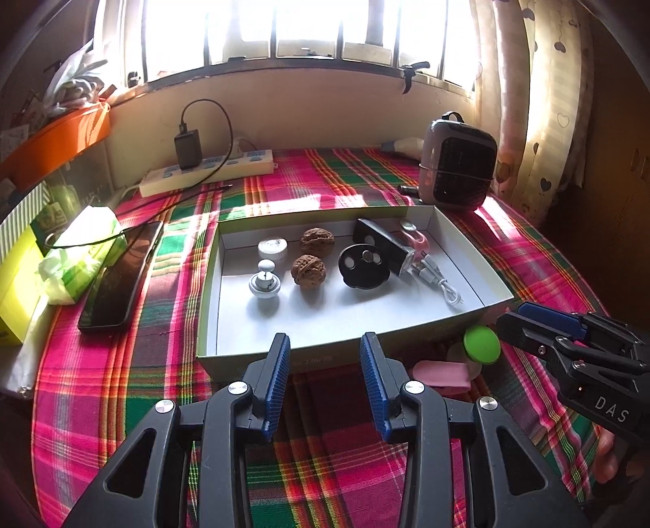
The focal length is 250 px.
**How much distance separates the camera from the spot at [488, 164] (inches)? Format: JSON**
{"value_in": 11}

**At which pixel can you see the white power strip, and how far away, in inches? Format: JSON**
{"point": [203, 173], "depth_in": 15}

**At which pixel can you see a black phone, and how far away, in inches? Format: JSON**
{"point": [118, 280], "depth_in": 8}

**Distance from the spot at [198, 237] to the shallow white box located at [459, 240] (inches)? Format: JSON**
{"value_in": 11}

